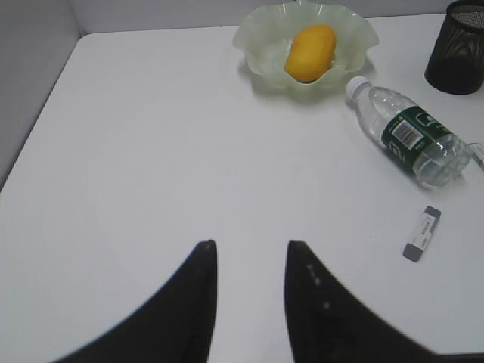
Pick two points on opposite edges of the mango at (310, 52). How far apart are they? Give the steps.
Physical size ≈ 6.1 cm
Opposite edges: (292, 46), (330, 59)
Apparent size = sqrt((330 - 292)^2 + (59 - 46)^2) = 40 px
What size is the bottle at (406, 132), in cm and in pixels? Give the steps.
Physical size ≈ 17.7 cm
Opposite edges: (347, 85), (458, 174)
Apparent size = sqrt((458 - 347)^2 + (174 - 85)^2) = 142 px
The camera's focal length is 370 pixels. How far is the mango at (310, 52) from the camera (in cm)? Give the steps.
Distance = focal length * physical size / apparent size = 370 * 6.1 / 40 = 56.4 cm
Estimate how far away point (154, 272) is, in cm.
37.7
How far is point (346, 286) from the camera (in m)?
0.36
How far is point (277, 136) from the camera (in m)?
0.49
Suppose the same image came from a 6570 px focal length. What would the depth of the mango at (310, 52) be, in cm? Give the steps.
Distance = focal length * physical size / apparent size = 6570 * 6.1 / 40 = 1001.9 cm
